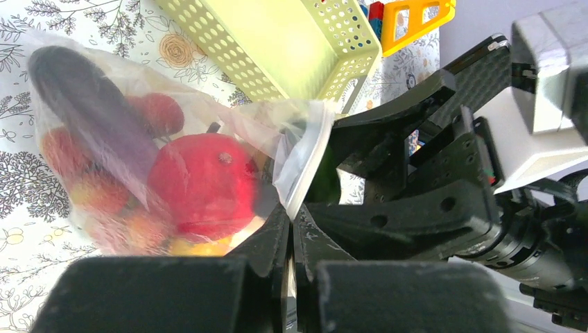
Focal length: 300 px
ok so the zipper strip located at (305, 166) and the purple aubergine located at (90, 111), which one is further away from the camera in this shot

purple aubergine

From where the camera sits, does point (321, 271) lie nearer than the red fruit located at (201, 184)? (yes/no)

Yes

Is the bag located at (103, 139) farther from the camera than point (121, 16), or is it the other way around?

point (121, 16)

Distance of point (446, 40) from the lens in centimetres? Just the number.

82.8

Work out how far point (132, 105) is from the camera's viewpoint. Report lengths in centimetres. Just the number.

21.7

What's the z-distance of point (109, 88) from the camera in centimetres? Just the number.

22.1

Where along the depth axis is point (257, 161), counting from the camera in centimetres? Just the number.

18.0

